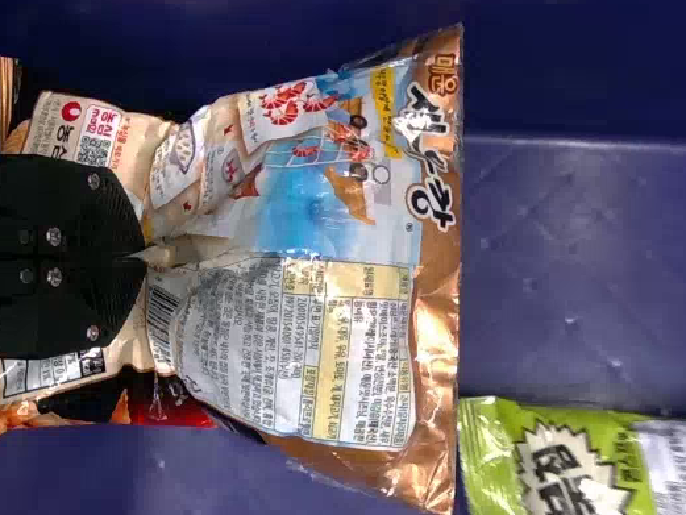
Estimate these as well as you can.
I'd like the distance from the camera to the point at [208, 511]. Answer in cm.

Roughly 22.2 cm.

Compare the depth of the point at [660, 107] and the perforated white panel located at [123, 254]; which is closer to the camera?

I don't see a perforated white panel.

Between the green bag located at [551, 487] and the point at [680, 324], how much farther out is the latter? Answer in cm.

Roughly 4.3 cm.

